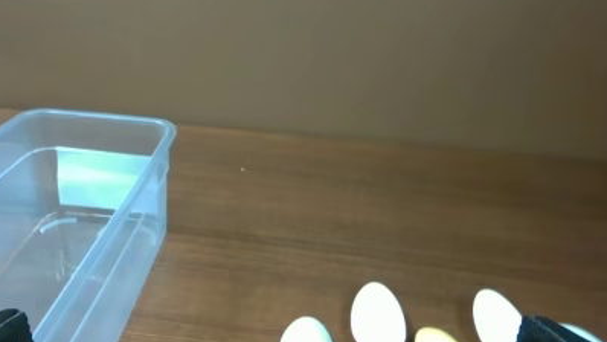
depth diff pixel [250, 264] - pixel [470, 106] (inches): -8.5
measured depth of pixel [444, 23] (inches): 22.2
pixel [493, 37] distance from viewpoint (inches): 22.5
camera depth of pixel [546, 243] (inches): 18.4
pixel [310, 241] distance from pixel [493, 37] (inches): 13.0
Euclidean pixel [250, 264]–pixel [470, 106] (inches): 14.2
